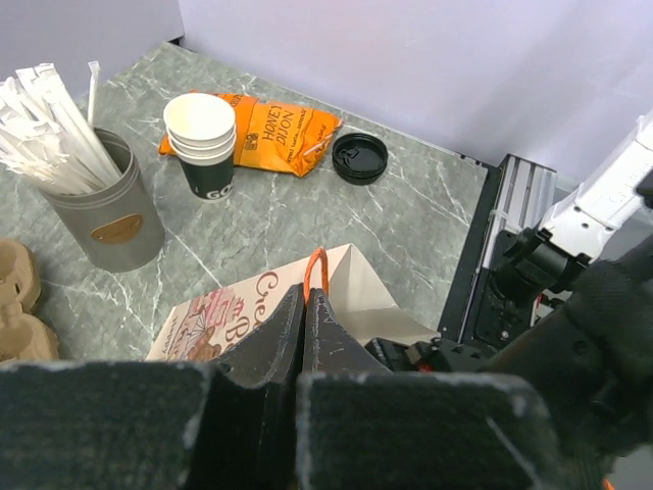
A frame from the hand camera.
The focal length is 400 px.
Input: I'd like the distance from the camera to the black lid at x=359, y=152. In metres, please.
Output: 0.672m.
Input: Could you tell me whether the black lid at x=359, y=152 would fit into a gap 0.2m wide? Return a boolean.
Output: True
